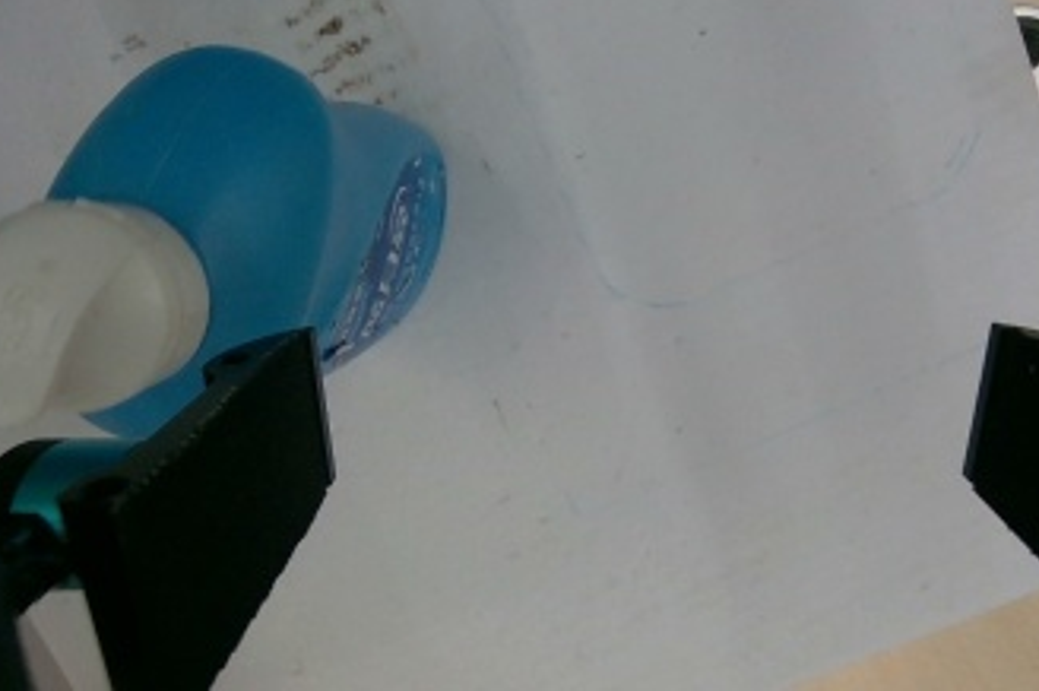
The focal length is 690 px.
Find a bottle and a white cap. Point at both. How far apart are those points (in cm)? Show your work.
Bottle: pixel (235, 223), depth: about 13.2 cm
White cap: pixel (80, 315), depth: about 10.3 cm
Gap across the image: about 2.0 cm
Depth gap = 13.2 - 10.3 = 2.9 cm
Distance = sqrt(gap across the image^2 + depth gap^2) = sqrt(2.0^2 + 2.9^2) = 3.5 cm
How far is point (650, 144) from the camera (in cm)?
28.9
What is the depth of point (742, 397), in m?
0.306
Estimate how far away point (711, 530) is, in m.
0.315
